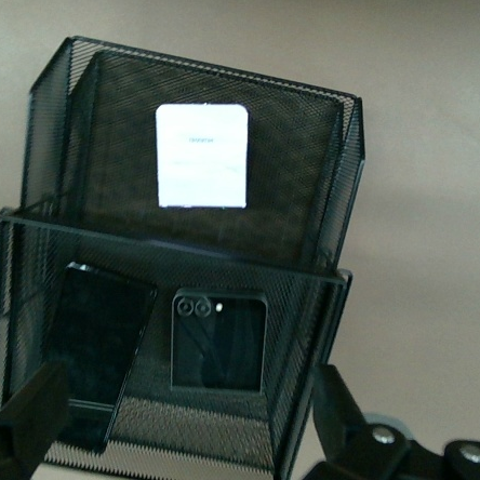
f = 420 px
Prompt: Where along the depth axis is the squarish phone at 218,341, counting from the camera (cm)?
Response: I'd say 31.5 centimeters.

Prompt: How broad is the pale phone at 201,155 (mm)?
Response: My estimate is 72 millimeters.

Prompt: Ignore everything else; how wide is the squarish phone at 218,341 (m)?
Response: roughly 0.070 meters

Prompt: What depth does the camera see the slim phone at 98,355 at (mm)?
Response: I'd say 324 millimeters.

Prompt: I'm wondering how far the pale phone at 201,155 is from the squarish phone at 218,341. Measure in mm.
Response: About 146 millimeters apart.

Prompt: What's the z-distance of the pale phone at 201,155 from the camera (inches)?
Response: The pale phone at 201,155 sits about 13.3 inches away.

